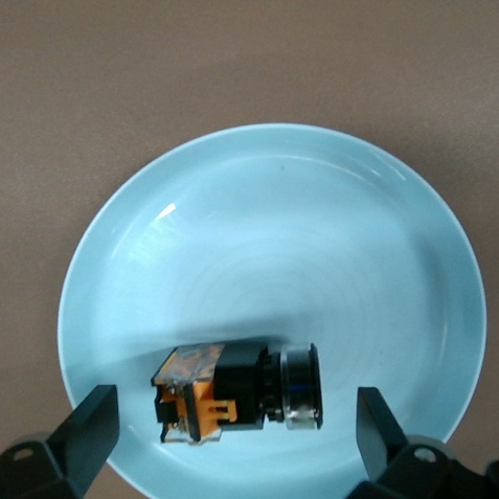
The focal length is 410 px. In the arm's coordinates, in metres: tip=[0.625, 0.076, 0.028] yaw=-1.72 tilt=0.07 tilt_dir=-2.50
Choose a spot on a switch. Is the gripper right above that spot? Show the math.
Switch: at (235, 420)
Where the gripper would land: (237, 408)
Gap right in the picture ≈ 0.000 m
Gap up in the picture ≈ -0.001 m
Picture right, in the arm's axes = (cos(yaw), sin(yaw)) = (cos(-1.72), sin(-1.72)) = (-0.149, -0.989)
Picture up, in the arm's axes = (-sin(yaw), cos(yaw)) = (0.989, -0.149)
Move = gap right × picture right + gap up × picture up = 0.000 × (-0.149, -0.989) + (-0.001) × (0.989, -0.149) = (-0.001, 0.000) m
New position = tip + move = (0.625, 0.076) + (-0.001, 0.000) = (0.624, 0.076) m
Distance to move = √((-0.001)² + 0.000²) = 0.001 m
Lined up (within 0.02 m)? 0.001 < 0.02, so yes
